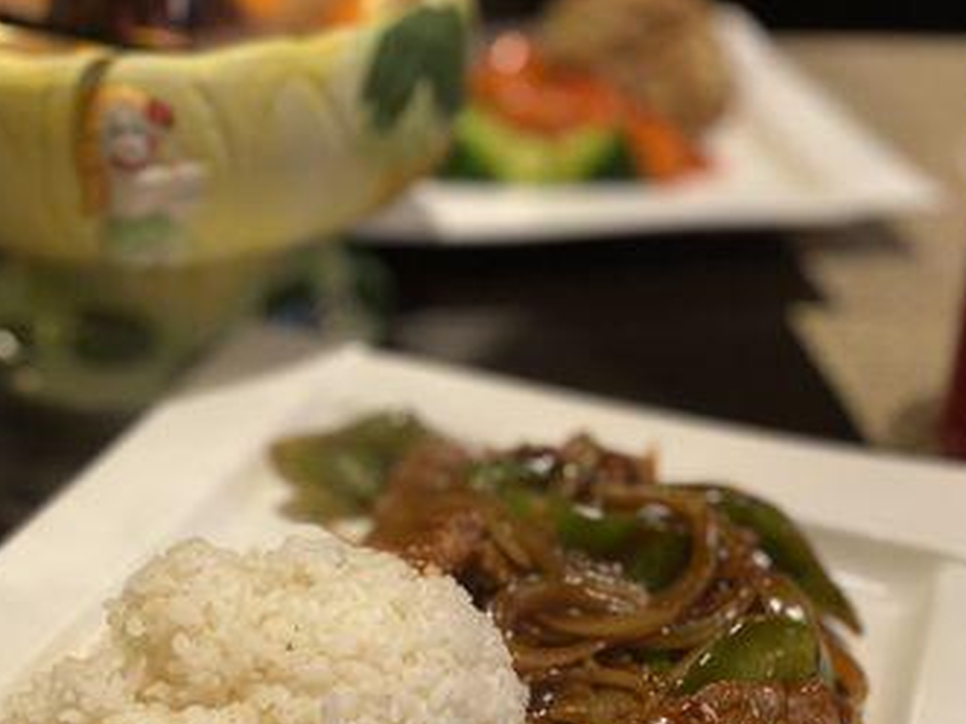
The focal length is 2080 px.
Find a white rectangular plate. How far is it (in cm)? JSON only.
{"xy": [742, 182], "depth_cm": 79.7}
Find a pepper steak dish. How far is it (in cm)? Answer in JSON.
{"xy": [634, 667], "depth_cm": 51.1}
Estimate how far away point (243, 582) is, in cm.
48.2
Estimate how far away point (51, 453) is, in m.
0.627
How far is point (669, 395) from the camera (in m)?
0.678
